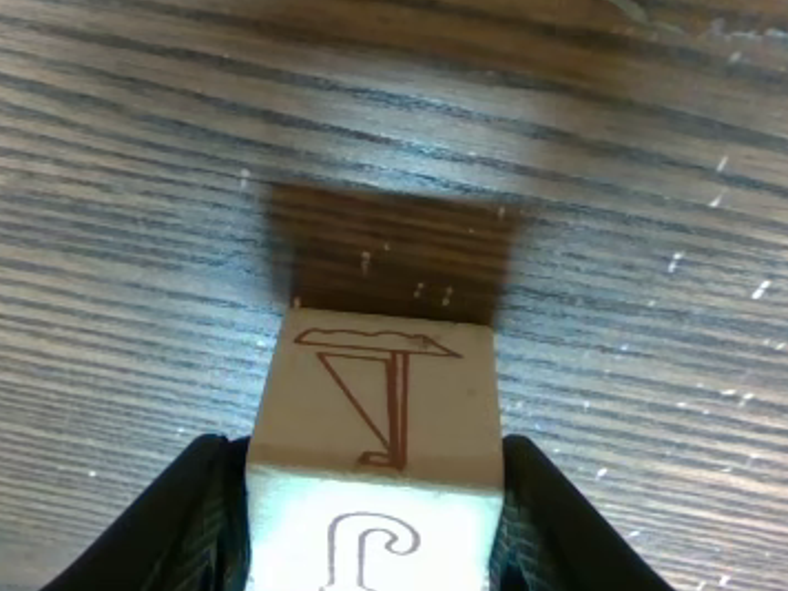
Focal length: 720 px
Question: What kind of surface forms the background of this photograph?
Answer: A brown wood-grain surface

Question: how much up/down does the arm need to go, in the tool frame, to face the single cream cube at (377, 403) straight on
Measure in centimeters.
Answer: 1.2 cm up

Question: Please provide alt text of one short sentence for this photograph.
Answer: A pale block with line drawings on its faces is held between two black gripper fingers above a wood-grain surface.

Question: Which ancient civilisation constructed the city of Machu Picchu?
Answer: The Inca civilisation

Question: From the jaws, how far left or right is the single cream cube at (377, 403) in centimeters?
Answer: 0.5 cm to the right

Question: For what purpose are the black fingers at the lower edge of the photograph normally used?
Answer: Gripping and holding objects

